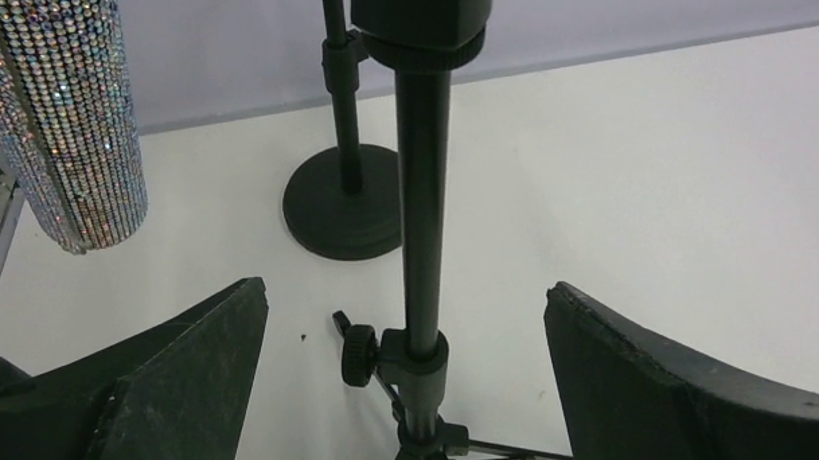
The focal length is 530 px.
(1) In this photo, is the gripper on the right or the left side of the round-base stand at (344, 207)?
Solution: right
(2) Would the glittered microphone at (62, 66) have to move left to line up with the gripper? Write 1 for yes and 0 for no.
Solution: 0
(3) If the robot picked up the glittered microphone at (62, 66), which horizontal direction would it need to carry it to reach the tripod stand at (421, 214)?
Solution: right
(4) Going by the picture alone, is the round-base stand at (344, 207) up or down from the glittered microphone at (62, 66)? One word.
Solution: down
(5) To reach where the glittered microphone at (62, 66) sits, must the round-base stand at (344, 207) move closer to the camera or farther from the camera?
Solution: closer
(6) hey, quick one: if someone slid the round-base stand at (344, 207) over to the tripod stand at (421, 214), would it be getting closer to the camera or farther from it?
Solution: closer
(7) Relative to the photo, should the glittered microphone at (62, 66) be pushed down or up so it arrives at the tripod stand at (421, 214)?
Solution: down
